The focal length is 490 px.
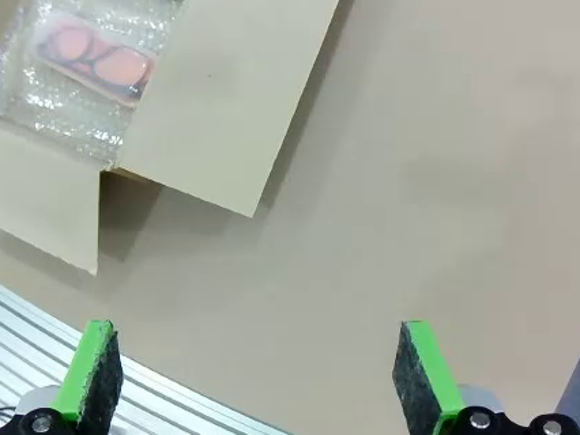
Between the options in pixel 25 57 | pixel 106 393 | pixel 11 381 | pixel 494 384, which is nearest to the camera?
pixel 106 393

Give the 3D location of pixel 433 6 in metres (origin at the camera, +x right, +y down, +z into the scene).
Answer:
(0.154, -0.222, 0.474)

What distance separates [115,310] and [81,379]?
404mm

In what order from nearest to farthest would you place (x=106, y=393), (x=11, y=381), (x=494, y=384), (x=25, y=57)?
(x=106, y=393), (x=494, y=384), (x=25, y=57), (x=11, y=381)

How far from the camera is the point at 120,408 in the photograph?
63.4 centimetres

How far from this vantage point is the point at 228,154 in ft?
1.388

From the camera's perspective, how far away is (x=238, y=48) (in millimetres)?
414

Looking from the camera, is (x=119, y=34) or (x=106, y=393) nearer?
(x=106, y=393)

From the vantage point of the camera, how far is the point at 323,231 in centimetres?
47.2

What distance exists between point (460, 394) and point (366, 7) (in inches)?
17.97

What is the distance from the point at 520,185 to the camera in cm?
46.0

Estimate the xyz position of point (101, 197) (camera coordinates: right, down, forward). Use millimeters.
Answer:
(-197, -21, 490)

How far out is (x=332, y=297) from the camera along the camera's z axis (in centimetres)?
47.0

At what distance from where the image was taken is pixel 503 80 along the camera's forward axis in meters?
0.465

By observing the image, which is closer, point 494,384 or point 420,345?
point 420,345

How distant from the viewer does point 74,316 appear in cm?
49.0

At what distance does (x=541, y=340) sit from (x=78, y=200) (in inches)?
18.39

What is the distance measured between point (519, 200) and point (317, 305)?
22.7cm

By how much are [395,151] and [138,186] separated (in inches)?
10.27

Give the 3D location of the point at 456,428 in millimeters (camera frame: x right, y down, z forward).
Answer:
(37, 46, 96)

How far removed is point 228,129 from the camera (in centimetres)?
42.0

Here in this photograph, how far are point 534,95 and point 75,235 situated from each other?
0.478 metres
